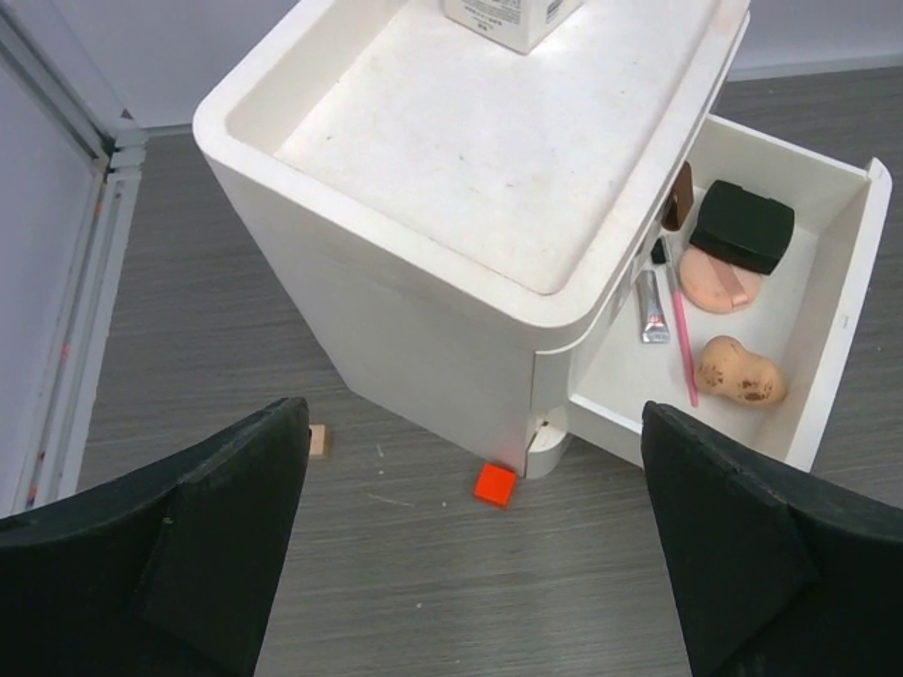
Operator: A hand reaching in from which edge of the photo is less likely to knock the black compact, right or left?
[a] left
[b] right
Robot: a
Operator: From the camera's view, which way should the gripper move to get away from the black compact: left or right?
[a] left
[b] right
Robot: a
